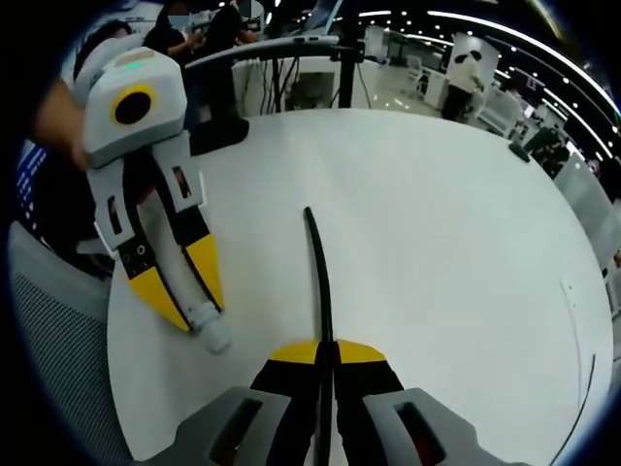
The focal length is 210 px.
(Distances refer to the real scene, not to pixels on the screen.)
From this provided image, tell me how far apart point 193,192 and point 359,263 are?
13.3 centimetres

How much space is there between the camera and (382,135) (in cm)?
28.4

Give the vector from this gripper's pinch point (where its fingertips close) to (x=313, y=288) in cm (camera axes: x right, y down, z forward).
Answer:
(-0.8, -2.8, 1.8)

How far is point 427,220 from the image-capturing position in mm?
186

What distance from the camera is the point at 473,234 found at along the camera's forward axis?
0.18 metres

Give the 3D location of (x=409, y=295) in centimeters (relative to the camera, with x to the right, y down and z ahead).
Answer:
(6.9, 4.1, 14.2)

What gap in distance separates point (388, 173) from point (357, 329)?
17.9 cm

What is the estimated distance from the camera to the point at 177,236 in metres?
0.11

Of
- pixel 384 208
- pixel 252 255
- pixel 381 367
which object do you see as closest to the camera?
pixel 381 367

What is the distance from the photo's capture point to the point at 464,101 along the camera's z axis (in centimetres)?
210.5

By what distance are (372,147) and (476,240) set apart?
182 mm

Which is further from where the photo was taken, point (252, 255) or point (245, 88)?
point (245, 88)

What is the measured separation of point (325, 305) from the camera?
0.430 ft

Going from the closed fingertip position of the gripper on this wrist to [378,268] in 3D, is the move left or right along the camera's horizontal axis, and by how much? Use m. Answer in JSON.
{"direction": "right", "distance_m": 0.042}

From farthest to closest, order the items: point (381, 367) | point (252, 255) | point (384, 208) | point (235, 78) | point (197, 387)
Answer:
1. point (235, 78)
2. point (384, 208)
3. point (252, 255)
4. point (197, 387)
5. point (381, 367)

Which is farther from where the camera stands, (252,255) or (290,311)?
(252,255)

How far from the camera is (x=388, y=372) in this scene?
6.6 centimetres

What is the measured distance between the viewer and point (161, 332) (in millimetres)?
112

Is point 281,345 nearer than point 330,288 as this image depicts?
Yes

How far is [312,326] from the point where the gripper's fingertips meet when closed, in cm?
1.0

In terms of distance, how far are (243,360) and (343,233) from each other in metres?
0.12

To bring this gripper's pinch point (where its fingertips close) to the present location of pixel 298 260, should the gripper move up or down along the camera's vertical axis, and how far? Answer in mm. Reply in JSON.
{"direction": "up", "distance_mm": 47}

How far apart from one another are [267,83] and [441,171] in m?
1.35

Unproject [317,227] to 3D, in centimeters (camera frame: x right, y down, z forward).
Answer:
(-0.1, -1.2, 17.4)

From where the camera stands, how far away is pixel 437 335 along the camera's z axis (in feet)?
0.41

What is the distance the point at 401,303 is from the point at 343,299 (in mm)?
44

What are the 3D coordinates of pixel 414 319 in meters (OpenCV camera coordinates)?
(0.070, 0.057, 0.131)
